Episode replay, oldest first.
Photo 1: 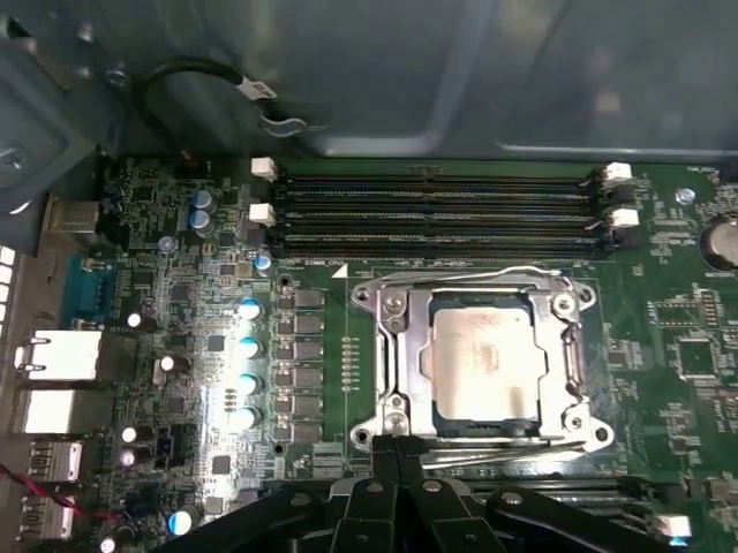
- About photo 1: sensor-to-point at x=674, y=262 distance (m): 0.198
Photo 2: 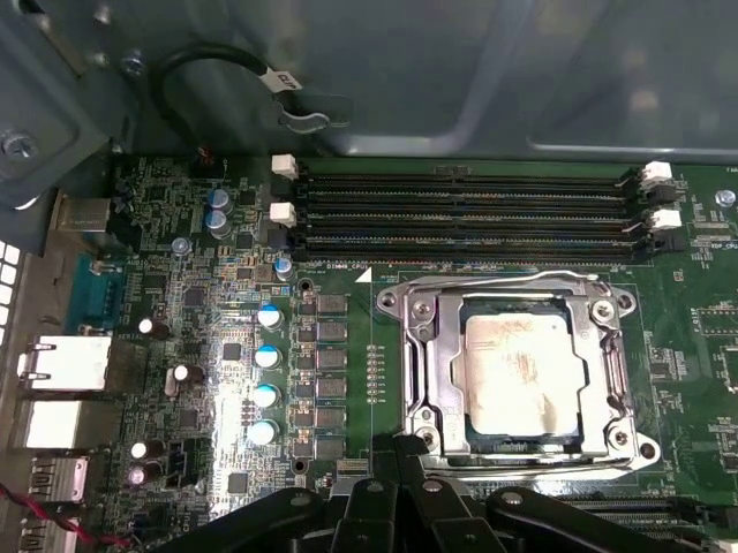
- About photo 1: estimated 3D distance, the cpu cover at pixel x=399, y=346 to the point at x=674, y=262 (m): 0.127
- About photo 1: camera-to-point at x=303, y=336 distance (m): 0.182
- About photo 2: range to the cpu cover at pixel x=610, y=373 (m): 0.168
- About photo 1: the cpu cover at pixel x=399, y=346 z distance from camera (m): 0.180
